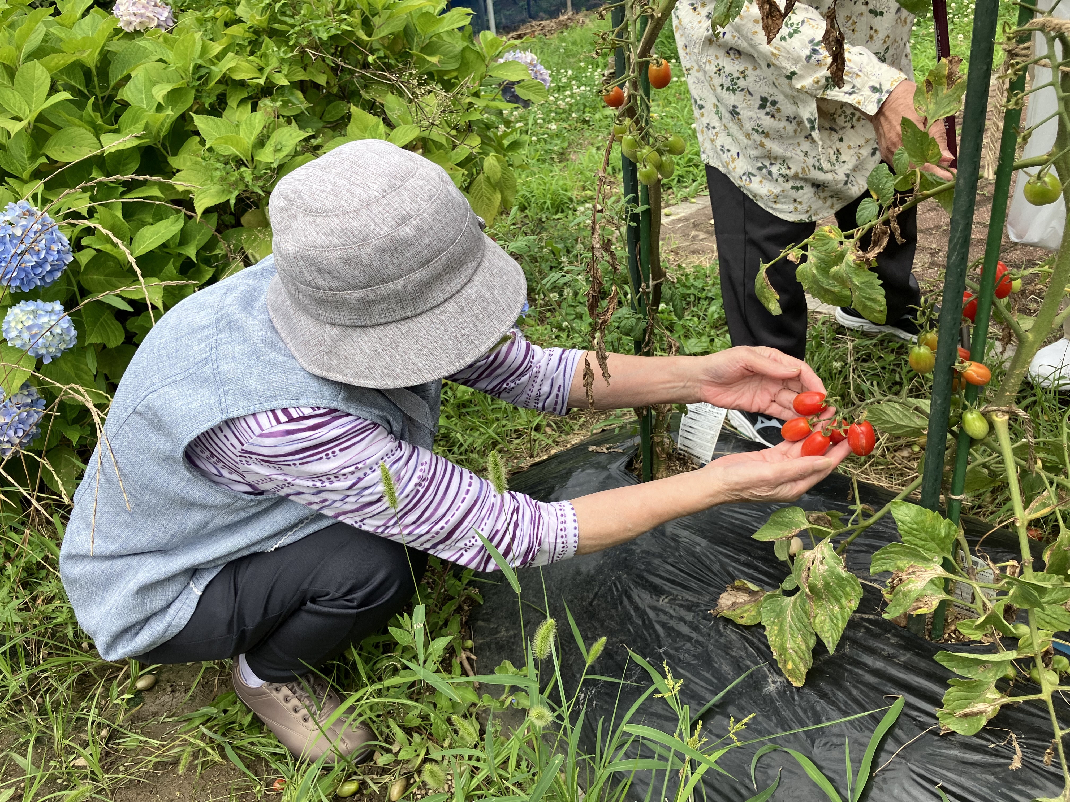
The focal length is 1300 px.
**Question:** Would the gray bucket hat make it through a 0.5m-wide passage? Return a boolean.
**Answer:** True

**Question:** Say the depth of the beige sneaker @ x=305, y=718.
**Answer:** Close to 1.68m.

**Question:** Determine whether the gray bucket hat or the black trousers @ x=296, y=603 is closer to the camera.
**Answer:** The gray bucket hat.

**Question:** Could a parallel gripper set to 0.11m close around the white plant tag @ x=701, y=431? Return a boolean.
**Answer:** True

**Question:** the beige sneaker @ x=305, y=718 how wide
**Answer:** I'd put it at 0.10m.

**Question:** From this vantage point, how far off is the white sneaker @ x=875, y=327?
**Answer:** It's 2.21m away.

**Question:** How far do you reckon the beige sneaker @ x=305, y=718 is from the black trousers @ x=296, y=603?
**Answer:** approx 0.19m

